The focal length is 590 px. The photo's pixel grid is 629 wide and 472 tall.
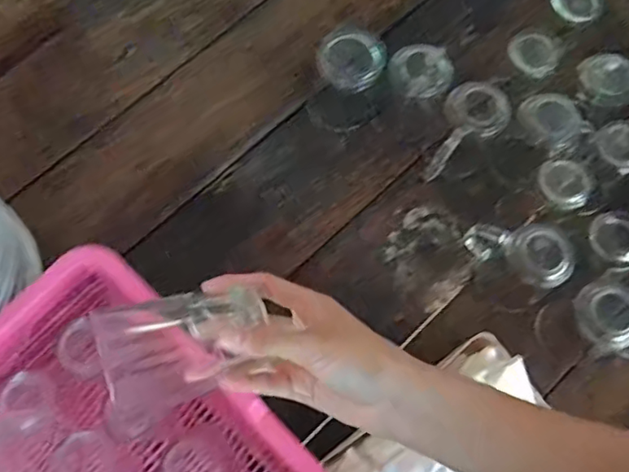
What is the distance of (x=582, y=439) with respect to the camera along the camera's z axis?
32.1 centimetres

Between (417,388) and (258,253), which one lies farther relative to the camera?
(258,253)

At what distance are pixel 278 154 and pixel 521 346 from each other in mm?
333

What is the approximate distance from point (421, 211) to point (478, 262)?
82mm

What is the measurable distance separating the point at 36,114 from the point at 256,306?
466mm

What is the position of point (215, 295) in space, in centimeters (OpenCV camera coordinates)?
(-6.3, 3.7, 36.8)

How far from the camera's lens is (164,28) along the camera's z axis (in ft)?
2.351

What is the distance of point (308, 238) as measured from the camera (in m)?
0.655

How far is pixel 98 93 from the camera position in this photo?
697 millimetres

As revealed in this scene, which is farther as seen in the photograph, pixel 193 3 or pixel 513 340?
pixel 193 3

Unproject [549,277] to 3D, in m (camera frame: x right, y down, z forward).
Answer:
(0.214, 0.039, 0.556)

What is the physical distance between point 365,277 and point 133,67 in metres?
0.366

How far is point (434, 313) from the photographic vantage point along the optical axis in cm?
62.9

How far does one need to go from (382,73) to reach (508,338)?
308mm

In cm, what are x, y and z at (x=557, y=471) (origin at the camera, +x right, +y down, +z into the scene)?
(13.5, 13.1, 32.8)

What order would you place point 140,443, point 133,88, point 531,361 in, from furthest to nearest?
point 133,88 > point 531,361 > point 140,443

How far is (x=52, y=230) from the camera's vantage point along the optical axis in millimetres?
641

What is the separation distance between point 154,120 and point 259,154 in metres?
0.137

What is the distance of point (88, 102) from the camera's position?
2.273 feet

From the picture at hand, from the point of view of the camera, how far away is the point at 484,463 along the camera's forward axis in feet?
1.084

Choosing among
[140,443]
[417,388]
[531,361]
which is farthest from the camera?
[531,361]

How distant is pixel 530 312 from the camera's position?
0.636 m

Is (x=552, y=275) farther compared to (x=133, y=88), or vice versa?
(x=133, y=88)
